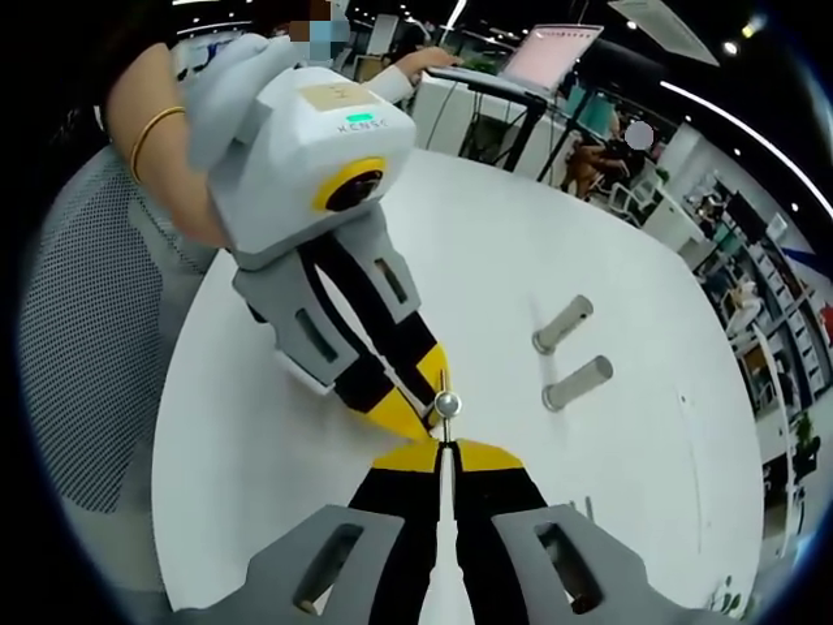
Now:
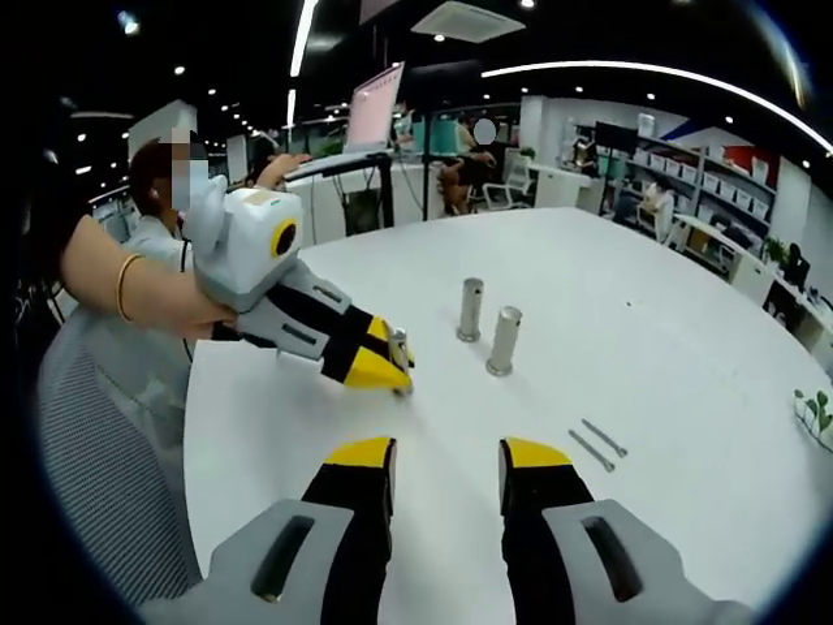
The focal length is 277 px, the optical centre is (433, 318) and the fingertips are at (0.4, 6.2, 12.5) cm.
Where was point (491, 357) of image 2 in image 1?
[553, 386]
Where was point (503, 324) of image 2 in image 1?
[589, 370]
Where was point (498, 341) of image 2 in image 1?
[572, 379]
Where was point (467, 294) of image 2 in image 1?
[570, 311]
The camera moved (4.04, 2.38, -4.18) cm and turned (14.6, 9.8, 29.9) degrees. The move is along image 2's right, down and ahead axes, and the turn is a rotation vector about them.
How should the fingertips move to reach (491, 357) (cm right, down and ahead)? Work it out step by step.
Same point in image 1: (553, 386)
Lens distortion: too large to triangulate
Estimated depth ≈ 25.1 cm
Right of the camera = (x - centre x) × depth / focal length = (491 - 433) × 25.1 / 277 = 5.3 cm
Down from the camera = (y - centre y) × depth / focal length = (357 - 318) × 25.1 / 277 = 3.5 cm
Offset = (right, down, depth) - fingertips = (5.3, 3.5, 25.1) - (0.4, 6.2, 12.5) = (4.9, -2.7, 12.6) cm
Between the fingers? no
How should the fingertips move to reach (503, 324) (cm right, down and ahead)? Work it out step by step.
Same point in image 1: (589, 370)
Lens distortion: too large to triangulate
Estimated depth ≈ 21.9 cm
Right of the camera = (x - centre x) × depth / focal length = (503 - 433) × 21.9 / 277 = 5.5 cm
Down from the camera = (y - centre y) × depth / focal length = (324 - 318) × 21.9 / 277 = 0.5 cm
Offset = (right, down, depth) - fingertips = (5.5, 0.5, 21.9) - (0.4, 6.2, 12.5) = (5.1, -5.7, 9.4) cm
Between the fingers? no
